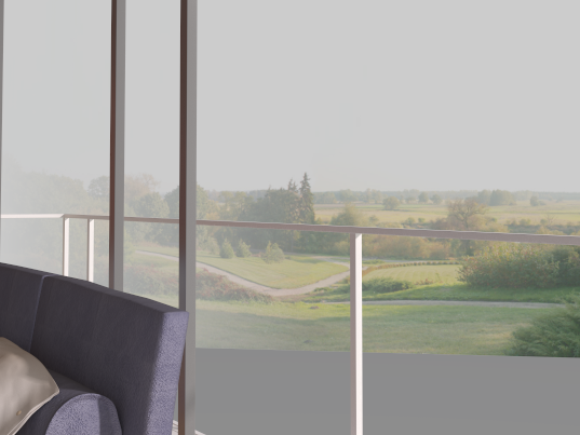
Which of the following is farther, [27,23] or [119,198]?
[27,23]

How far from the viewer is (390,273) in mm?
22205

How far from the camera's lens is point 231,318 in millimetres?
22663

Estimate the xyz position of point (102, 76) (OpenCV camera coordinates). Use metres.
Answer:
(-4.56, -3.43, 22.92)

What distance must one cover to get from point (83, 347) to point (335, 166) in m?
20.0

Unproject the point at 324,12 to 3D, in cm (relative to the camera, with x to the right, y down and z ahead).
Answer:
(81, -481, 2225)

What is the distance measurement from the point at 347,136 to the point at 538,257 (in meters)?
5.07

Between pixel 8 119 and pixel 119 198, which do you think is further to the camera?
pixel 8 119

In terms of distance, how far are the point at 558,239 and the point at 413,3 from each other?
65.8 ft

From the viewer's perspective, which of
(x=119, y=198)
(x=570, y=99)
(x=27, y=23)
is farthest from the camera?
(x=27, y=23)

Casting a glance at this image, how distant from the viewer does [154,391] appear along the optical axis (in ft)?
6.93

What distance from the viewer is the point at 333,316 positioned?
22379 mm

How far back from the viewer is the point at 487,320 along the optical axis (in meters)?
22.0

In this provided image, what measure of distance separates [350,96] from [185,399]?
19.6 meters

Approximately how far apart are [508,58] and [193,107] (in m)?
19.8

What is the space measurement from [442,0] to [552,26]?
8.30 feet

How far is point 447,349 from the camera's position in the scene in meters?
22.1

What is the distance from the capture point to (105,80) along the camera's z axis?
75.2ft

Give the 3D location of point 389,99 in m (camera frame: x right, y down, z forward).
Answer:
(2.30, -2.73, 22.12)

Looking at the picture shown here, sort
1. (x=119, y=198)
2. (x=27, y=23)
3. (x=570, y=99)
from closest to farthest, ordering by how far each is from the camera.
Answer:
(x=119, y=198), (x=570, y=99), (x=27, y=23)

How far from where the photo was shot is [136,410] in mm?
2149

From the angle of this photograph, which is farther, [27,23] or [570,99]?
[27,23]

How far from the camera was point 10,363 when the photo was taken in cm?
231
